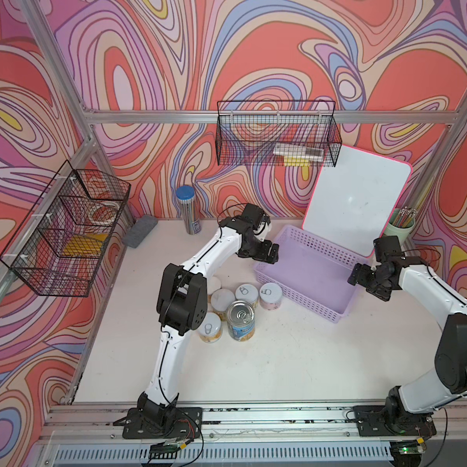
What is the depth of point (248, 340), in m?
0.892
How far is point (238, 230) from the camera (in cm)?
71.8
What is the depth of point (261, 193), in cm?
118.0
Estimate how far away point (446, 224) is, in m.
0.992
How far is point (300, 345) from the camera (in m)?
0.893
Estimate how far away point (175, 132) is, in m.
0.969
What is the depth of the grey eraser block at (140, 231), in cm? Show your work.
Real size: about 15.8 cm
Endpoints: (126, 245), (153, 217)
Size in the image = sqrt((153 - 126)^2 + (245 - 217)^2) = 39 px
Focal length: about 290 px
Depth = focal length * real size / size in the image = 290 * 15.8 / 39 = 117.5 cm
